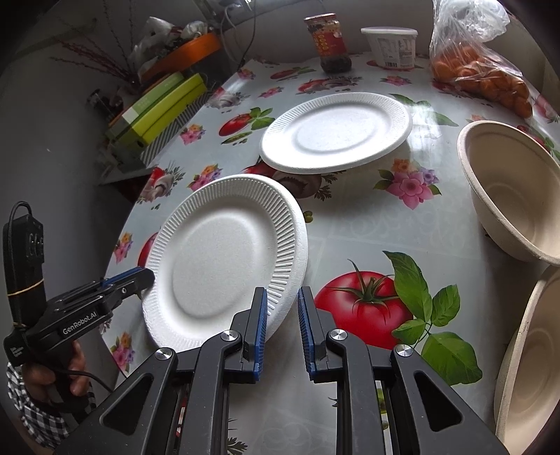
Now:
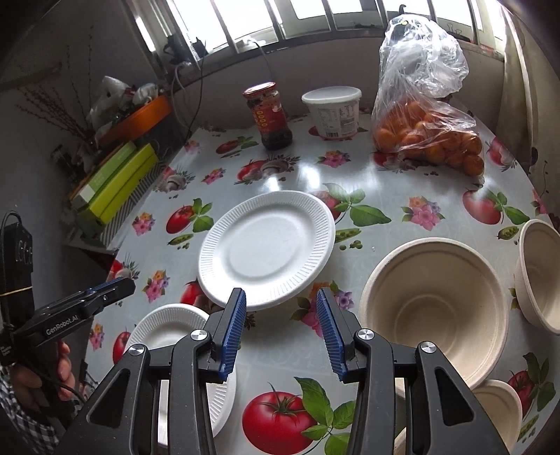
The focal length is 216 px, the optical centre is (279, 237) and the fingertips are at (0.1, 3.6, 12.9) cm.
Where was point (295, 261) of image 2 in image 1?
[371, 139]
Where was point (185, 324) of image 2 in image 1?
[243, 197]
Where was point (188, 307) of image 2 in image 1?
[248, 178]
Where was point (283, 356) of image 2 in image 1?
[368, 228]
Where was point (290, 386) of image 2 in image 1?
[378, 264]
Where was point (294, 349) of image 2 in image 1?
[381, 219]
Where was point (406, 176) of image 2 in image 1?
[465, 101]
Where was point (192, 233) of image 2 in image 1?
[250, 131]
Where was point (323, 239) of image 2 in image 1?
[400, 122]
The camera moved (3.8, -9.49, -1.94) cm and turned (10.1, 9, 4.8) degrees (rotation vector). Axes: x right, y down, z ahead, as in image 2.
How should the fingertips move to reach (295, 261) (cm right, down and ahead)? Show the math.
Match in image 1: (371, 139)
Lens distortion: too large to triangulate
Depth: about 22.6 cm
Right of the camera = (x - centre x) * depth / focal length = (295 - 279) * 22.6 / 216 = 1.7 cm
Down from the camera = (y - centre y) * depth / focal length = (261 - 237) * 22.6 / 216 = 2.5 cm
From the fingertips = (right, down, depth) - fingertips = (1.7, 2.5, 22.6) - (0.1, 3.6, 12.9) = (1.6, -1.1, 9.7) cm
If I closed now, would that point be between the fingertips? no
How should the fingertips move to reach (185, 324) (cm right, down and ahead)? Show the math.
Match in image 1: (243, 197)
Lens distortion: too large to triangulate
Depth: about 21.4 cm
Right of the camera: about -10.7 cm
Down from the camera: about 9.8 cm
From the fingertips = (right, down, depth) - fingertips = (-10.7, 9.8, 21.4) - (0.1, 3.6, 12.9) = (-10.8, 6.2, 8.5) cm
If I closed now, would that point be between the fingertips? no
